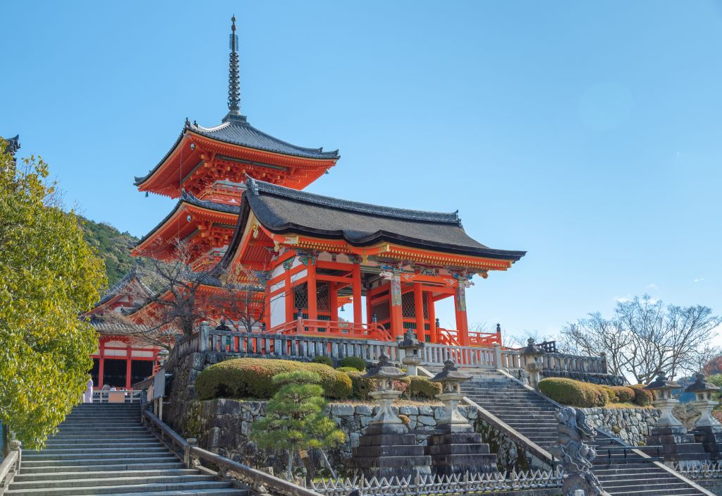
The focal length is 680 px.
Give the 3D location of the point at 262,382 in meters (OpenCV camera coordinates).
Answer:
(-2.35, 3.22, 16.22)

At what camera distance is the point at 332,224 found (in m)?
25.9

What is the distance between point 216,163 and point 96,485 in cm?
2509

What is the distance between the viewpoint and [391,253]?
923 inches

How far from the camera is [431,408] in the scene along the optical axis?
58.9 ft

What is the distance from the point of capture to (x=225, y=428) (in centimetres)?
1549

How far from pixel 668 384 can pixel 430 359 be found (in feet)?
24.2

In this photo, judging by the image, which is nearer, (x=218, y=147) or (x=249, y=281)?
(x=249, y=281)

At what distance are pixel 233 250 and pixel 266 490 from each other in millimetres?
14844

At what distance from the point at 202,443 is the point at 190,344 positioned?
10.9 ft

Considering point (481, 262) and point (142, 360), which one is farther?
point (142, 360)

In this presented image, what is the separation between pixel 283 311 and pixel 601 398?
11.3 meters

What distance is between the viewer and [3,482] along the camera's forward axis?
483 inches

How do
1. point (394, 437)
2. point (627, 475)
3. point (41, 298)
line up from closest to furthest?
point (41, 298)
point (394, 437)
point (627, 475)

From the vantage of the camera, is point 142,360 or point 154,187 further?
point 154,187

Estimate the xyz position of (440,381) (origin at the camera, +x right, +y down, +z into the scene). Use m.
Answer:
(1.86, 3.13, 15.91)

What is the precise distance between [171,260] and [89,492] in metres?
20.5

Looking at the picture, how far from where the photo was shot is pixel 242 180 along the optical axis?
37500mm

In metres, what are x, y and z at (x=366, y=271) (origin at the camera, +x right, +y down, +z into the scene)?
(0.20, 0.87, 25.45)

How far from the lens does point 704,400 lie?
21.3m

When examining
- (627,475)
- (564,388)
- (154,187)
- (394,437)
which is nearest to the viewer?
(394,437)

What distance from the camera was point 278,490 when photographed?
41.9 feet

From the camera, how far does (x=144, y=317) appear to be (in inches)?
1324
